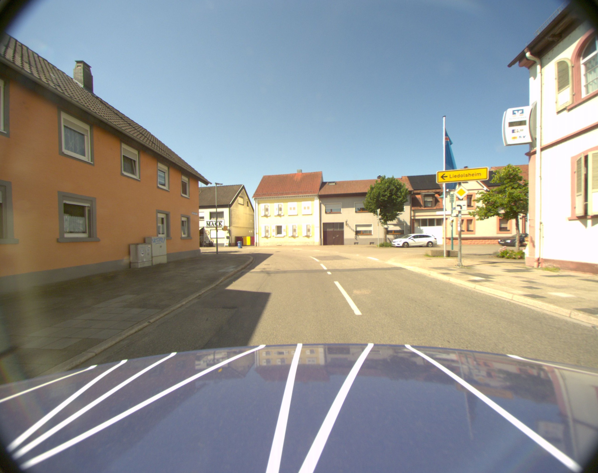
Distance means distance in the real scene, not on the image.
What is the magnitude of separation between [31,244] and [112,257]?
2685mm

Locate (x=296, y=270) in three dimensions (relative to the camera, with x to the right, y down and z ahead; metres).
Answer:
(-0.18, 1.55, 10.40)

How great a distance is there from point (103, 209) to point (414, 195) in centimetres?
3061

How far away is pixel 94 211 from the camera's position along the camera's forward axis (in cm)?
798

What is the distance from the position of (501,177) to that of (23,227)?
20.8 metres

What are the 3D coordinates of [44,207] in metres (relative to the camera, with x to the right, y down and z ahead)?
(-7.77, -0.94, 6.38)

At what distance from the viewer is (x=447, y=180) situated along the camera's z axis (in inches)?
335

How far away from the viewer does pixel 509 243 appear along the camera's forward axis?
22257 mm

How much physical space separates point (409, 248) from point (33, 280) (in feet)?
82.5

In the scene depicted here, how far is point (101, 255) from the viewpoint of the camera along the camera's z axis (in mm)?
8218

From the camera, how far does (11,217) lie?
18.6 feet

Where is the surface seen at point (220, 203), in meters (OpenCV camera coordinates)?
(-12.22, -5.38, 32.33)

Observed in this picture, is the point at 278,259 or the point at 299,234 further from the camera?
the point at 299,234

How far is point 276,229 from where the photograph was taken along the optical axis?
30.9 metres

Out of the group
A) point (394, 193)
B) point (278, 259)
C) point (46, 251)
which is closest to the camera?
point (46, 251)

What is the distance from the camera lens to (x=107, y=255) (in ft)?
27.7

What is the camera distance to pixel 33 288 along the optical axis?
605 centimetres

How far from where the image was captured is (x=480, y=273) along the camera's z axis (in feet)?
25.9

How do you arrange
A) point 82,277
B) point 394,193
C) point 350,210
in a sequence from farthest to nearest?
point 350,210, point 394,193, point 82,277

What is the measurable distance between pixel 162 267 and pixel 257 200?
21702mm

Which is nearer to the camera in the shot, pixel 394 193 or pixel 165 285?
pixel 165 285

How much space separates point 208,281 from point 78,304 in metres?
3.19

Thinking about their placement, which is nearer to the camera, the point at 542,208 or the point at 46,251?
the point at 46,251
